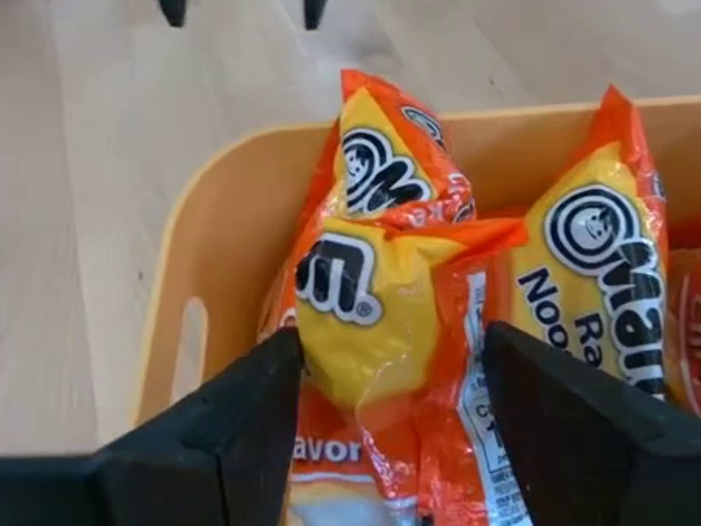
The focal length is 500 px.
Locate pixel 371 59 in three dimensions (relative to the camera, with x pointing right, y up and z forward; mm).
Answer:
(11, 110, 274)

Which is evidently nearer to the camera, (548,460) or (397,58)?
(548,460)

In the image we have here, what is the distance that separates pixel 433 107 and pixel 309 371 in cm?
18.7

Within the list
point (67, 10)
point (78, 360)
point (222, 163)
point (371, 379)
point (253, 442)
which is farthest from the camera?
point (67, 10)

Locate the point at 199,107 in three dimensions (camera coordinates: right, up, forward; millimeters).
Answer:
(-81, 83, 273)

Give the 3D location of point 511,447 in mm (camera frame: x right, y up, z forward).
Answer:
(32, -36, 100)

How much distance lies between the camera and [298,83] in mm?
273

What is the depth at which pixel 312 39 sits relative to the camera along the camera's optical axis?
28.7 cm

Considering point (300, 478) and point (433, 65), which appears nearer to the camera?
point (300, 478)

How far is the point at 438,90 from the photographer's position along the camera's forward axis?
0.259 metres

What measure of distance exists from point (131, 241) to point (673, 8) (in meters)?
0.301

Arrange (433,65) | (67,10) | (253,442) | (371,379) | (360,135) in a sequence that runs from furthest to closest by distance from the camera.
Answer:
(67,10) → (433,65) → (360,135) → (371,379) → (253,442)

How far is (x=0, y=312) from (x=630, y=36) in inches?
13.22

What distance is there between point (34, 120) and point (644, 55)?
0.329 metres

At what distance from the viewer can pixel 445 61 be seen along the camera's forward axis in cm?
26.7

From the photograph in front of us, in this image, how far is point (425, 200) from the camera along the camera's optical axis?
113 mm

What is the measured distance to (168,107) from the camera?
27.6 centimetres

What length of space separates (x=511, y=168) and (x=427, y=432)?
0.089m

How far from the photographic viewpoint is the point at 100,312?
0.735 ft

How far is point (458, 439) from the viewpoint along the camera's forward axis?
0.107 m

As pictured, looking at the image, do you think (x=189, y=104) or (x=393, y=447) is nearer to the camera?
(x=393, y=447)

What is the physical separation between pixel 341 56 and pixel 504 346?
22.3 cm

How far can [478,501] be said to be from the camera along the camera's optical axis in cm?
10.7
